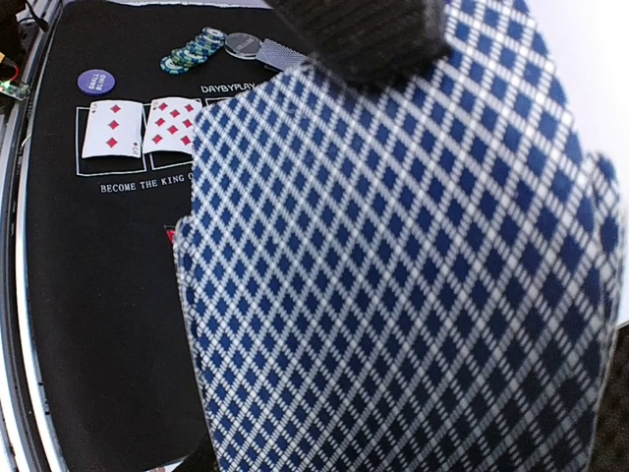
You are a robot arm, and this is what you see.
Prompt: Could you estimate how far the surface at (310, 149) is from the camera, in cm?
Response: 5 cm

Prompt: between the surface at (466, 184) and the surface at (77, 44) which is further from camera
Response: the surface at (77, 44)

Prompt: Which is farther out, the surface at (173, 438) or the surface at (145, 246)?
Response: the surface at (145, 246)

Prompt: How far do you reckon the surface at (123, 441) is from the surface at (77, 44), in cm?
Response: 45 cm

